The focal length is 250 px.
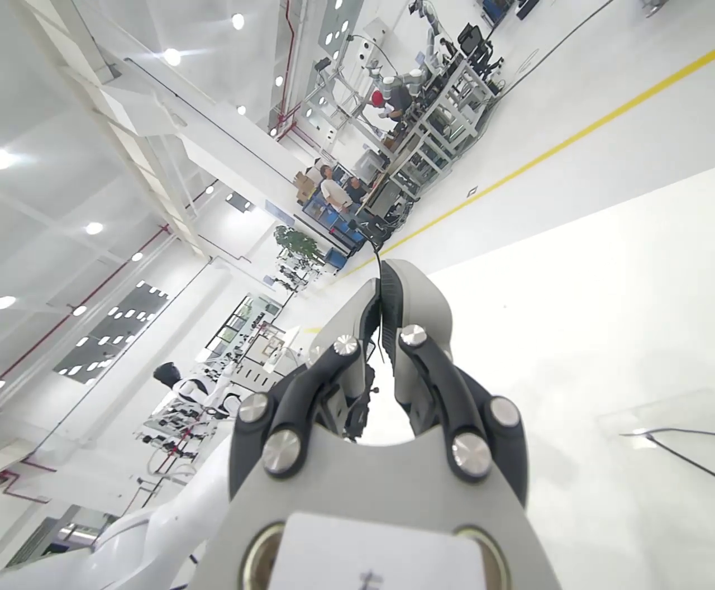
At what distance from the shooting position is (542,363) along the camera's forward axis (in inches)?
14.51

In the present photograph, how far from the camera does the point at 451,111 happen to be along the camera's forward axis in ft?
11.78

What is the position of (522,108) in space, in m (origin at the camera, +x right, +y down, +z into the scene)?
(1.696, -1.983, 2.947)

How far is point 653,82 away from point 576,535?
2379 millimetres

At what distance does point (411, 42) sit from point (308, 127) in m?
2.88

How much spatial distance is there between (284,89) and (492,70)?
167.51 inches

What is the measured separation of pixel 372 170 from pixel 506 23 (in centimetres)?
380.0

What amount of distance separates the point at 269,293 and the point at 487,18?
7150 millimetres

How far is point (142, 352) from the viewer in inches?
199.49

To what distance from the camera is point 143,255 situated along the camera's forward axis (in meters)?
5.69

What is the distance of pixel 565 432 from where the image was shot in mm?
299

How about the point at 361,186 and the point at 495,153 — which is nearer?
the point at 495,153

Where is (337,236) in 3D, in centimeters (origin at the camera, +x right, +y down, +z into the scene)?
(-88.0, -82.2, 524.5)

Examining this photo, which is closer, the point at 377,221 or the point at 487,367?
the point at 487,367

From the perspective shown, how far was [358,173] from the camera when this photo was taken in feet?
14.82

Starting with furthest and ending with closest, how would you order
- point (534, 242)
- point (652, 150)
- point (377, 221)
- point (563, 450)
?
point (377, 221) → point (652, 150) → point (534, 242) → point (563, 450)

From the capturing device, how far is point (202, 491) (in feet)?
1.10

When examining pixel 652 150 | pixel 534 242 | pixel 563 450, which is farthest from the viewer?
pixel 652 150

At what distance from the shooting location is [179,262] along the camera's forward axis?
5.96 meters

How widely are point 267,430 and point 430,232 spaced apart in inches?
121.72

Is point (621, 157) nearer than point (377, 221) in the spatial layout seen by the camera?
Yes

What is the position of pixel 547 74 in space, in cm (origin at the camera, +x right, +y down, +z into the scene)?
(196.8, -236.4, 292.3)

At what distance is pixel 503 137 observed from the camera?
2896 mm
